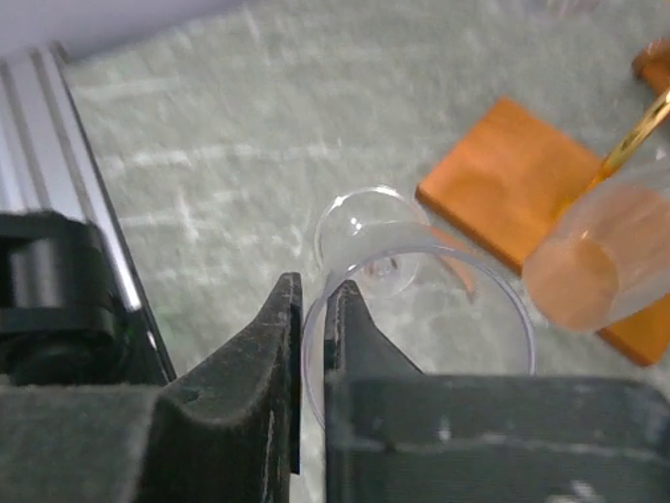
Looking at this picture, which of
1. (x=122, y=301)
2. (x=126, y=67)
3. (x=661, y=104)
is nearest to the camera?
(x=661, y=104)

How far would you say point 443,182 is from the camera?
45.1cm

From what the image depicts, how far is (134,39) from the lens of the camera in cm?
55.7

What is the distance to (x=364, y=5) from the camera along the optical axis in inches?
21.66

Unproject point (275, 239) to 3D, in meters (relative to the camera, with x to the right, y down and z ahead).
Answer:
(-0.047, -0.010, 0.455)

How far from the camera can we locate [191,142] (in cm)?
49.0

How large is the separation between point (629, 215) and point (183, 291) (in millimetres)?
320

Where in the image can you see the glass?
(435,305)

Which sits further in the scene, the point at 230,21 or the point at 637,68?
the point at 230,21

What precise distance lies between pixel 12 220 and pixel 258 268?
0.600 ft

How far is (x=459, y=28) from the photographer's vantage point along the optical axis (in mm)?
538

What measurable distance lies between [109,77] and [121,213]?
142 mm

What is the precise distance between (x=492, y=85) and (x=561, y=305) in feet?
0.948

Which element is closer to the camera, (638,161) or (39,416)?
(39,416)

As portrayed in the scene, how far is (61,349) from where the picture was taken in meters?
0.292

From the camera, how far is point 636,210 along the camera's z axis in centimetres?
21.5

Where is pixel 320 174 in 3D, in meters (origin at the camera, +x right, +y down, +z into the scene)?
(-0.012, -0.064, 0.477)

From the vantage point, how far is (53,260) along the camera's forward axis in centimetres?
30.1
